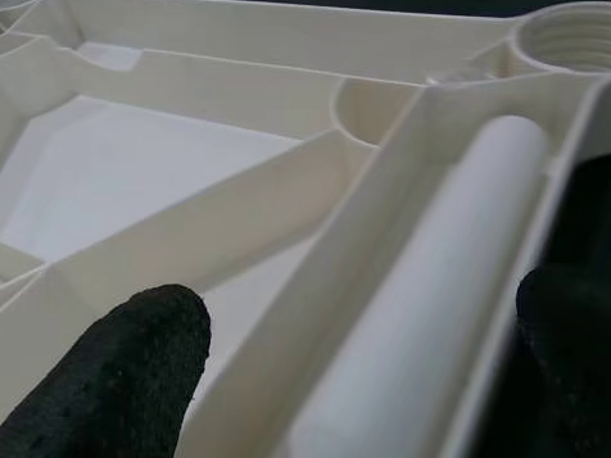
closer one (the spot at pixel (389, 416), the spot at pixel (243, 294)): the spot at pixel (389, 416)
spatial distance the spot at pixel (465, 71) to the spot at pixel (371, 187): 2.6 in
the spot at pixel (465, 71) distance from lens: 7.4 in
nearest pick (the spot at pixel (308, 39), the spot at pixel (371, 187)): the spot at pixel (371, 187)
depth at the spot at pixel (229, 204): 6.7 in
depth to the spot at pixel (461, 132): 7.1 in
